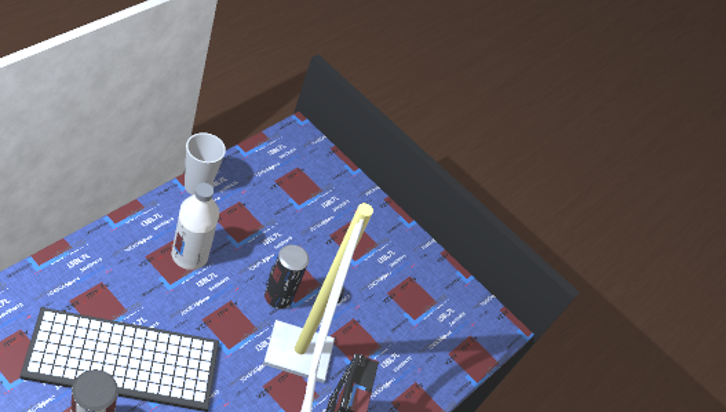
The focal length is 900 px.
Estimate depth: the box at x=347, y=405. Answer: Somewhere near 4.4 feet.
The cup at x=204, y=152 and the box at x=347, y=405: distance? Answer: Roughly 2.0 feet.
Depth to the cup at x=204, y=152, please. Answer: It's 5.5 feet away.
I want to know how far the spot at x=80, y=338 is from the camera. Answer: Approximately 4.7 feet.
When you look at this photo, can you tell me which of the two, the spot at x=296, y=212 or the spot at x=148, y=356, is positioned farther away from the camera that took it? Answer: The spot at x=296, y=212, by depth.
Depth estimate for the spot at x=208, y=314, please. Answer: Roughly 5.1 feet.
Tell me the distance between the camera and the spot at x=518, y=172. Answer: Around 9.5 feet.
